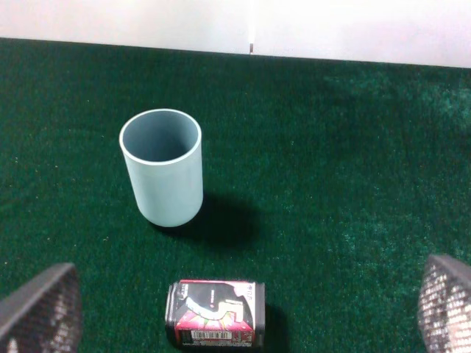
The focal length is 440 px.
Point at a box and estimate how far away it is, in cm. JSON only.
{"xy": [215, 312], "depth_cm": 34.8}
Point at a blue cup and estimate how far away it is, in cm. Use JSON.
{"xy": [162, 165], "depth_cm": 36.9}
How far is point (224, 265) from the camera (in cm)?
42.3
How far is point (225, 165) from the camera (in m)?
0.510
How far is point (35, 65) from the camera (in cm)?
64.1
